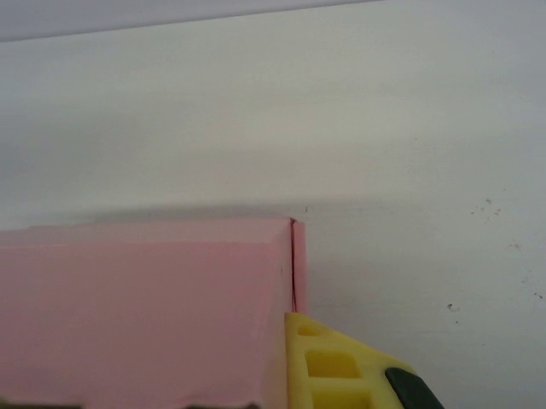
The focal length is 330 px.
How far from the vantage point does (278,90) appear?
27.9 centimetres

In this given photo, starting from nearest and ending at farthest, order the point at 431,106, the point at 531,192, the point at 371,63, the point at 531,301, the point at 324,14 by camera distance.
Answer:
the point at 531,301 → the point at 531,192 → the point at 431,106 → the point at 371,63 → the point at 324,14

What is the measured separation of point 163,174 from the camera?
0.24 meters

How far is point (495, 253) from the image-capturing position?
0.578ft

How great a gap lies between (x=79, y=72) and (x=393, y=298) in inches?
14.29

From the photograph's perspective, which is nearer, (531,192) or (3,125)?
(531,192)

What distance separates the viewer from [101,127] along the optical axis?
283 millimetres

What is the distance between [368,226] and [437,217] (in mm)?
40

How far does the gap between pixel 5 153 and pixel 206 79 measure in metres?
0.18

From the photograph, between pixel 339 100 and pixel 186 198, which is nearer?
pixel 186 198

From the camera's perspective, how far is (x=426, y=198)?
20.1 centimetres

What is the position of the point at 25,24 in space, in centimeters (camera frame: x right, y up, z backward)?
(-31.6, 22.8, -41.9)

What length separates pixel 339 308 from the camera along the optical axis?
0.17 metres

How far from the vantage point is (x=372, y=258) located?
7.25 inches

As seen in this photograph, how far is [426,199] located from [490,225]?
37 millimetres

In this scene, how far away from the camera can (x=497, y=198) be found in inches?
7.66

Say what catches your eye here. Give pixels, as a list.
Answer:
- paper box (145,307)

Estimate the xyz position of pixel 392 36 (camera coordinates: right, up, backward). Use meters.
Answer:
(0.107, 0.153, -0.300)
